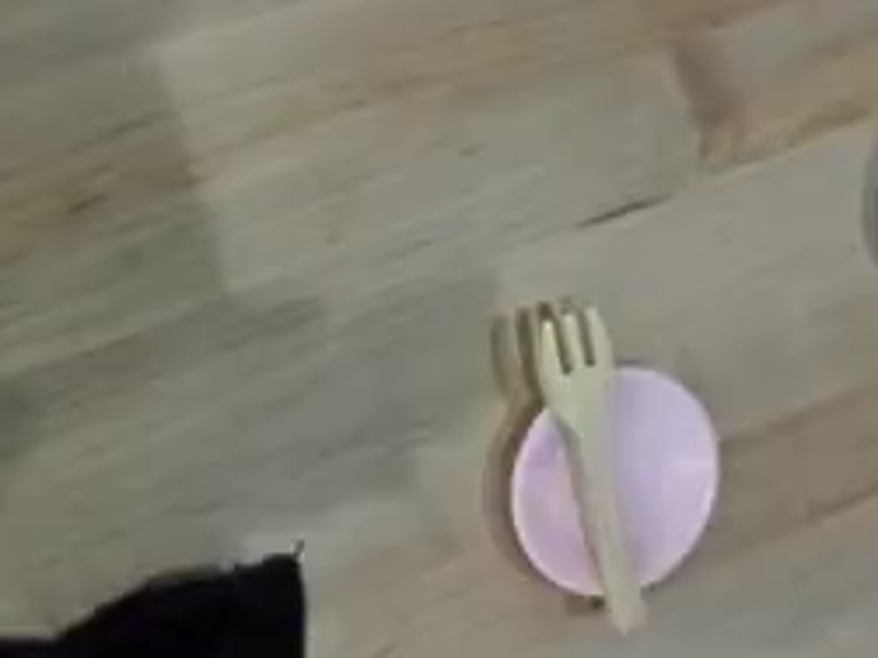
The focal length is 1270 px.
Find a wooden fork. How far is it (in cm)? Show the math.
Position in the image: (571, 362)
Edge pixels: (566, 302), (601, 590)
Span in pixels = √((601 − 566)² + (590 − 302)²) = 290 px
True span ≈ 10.1 cm
Depth = focal length × true span / span in pixels = 1270 × 10.1 / 290 = 44.2 cm
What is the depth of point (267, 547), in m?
0.410
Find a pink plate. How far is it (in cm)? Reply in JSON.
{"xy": [662, 428], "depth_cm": 43.7}
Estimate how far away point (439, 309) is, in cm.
41.1
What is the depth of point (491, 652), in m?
0.444
